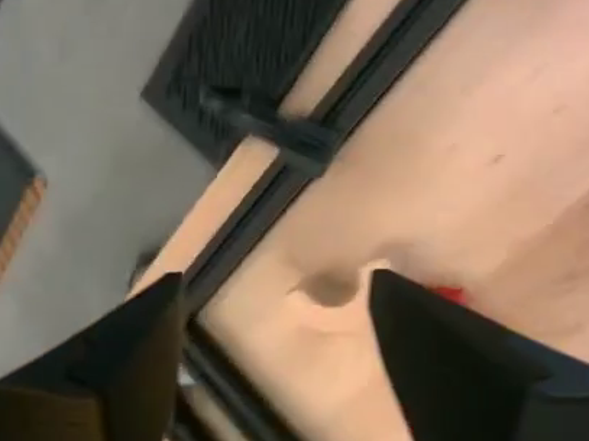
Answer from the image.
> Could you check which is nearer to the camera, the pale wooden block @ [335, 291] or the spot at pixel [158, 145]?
the pale wooden block @ [335, 291]
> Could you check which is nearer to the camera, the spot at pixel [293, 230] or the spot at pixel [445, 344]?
the spot at pixel [445, 344]
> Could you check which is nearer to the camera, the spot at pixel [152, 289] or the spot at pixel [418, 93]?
the spot at pixel [152, 289]
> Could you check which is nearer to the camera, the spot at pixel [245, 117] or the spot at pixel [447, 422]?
the spot at pixel [447, 422]
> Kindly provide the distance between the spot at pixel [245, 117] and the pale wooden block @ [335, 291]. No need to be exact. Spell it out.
eleven centimetres
